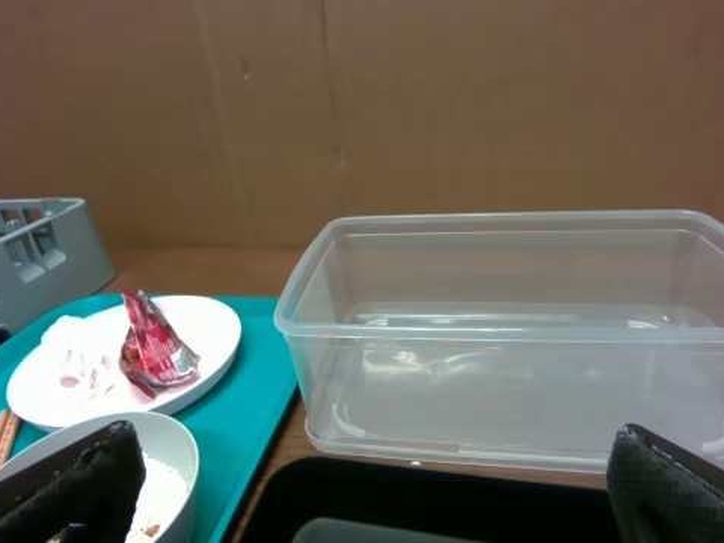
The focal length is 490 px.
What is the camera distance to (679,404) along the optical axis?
0.283m

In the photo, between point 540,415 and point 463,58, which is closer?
point 540,415

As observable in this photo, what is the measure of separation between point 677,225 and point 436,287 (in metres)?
0.208

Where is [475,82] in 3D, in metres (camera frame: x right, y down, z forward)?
(0.125, -0.207, 0.530)

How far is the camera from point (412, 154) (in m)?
0.581

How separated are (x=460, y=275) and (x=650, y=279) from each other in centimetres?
16.4

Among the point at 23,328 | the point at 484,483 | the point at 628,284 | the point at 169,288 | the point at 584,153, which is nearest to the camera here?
the point at 484,483

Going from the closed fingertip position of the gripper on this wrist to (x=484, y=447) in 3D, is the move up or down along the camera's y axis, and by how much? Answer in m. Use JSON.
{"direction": "down", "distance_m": 0.081}

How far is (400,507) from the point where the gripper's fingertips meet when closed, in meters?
0.203

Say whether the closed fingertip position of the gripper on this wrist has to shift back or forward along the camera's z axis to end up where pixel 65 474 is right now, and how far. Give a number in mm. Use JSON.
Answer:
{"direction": "back", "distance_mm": 21}

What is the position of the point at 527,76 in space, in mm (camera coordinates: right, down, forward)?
(177, -210, 518)

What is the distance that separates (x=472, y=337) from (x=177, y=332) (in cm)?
29.7

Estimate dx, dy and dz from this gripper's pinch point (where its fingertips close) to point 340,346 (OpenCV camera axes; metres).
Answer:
(-0.015, 0.009, 0.193)

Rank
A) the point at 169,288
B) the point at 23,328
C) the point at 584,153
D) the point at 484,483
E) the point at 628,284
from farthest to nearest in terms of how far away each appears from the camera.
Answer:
the point at 169,288, the point at 584,153, the point at 23,328, the point at 628,284, the point at 484,483

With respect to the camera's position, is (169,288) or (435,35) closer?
(435,35)

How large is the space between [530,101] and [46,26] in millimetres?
580

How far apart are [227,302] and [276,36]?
30.0 centimetres

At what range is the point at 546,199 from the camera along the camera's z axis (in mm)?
577

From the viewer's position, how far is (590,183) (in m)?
0.558

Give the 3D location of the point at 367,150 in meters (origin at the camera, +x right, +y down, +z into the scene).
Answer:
(0.007, -0.146, 0.589)

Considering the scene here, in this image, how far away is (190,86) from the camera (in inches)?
23.37

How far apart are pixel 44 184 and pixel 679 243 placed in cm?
78.7

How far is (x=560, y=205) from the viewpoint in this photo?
577 millimetres

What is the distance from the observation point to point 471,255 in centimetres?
43.9

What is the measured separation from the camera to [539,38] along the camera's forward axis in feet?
1.638

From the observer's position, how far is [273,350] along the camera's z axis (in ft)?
1.471

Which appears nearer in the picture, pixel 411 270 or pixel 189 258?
pixel 411 270
